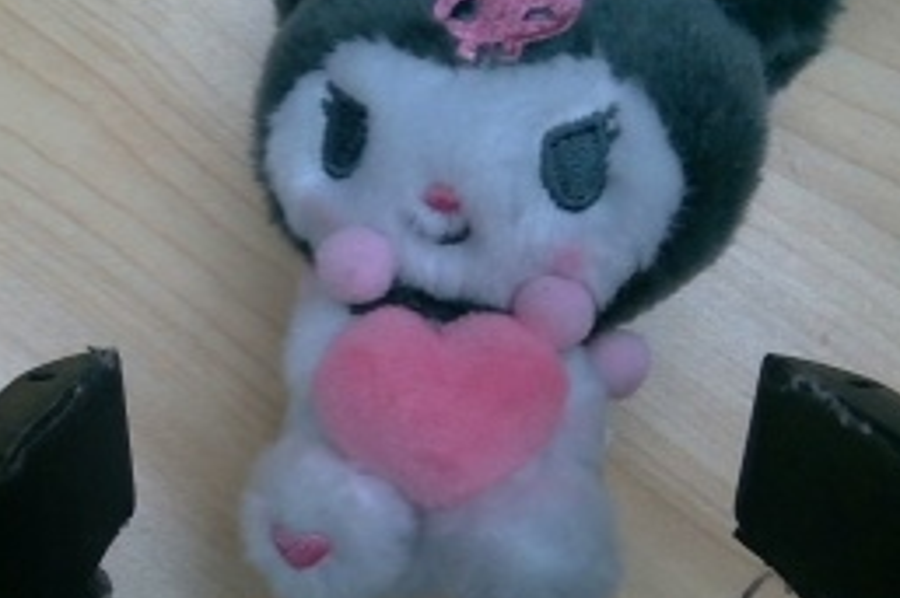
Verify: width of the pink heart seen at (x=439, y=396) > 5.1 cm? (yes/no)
No
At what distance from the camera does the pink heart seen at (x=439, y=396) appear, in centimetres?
Approximately 9.2 cm
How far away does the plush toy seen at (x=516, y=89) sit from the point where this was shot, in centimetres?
Approximately 9.2 cm
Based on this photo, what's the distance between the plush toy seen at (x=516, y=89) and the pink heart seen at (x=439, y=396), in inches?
Approximately 1.5 in
